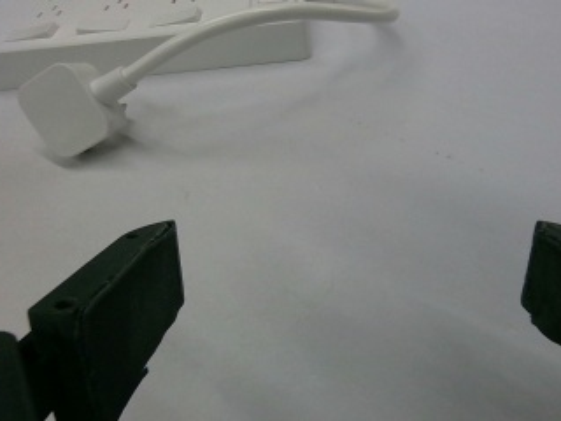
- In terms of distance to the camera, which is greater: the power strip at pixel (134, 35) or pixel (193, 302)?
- the power strip at pixel (134, 35)
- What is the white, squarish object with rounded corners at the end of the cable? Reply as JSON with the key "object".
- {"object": "plug"}
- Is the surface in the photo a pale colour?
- Yes, it's pale.
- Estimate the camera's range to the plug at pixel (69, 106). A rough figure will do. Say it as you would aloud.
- one hundred eighty millimetres
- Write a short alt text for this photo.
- A white plug and cable lie by a power strip on a pale surface, with dark gripper fingers in the foreground.
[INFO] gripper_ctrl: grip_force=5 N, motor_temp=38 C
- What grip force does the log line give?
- 5 N
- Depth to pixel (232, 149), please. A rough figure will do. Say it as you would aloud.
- one hundred eighty-seven millimetres
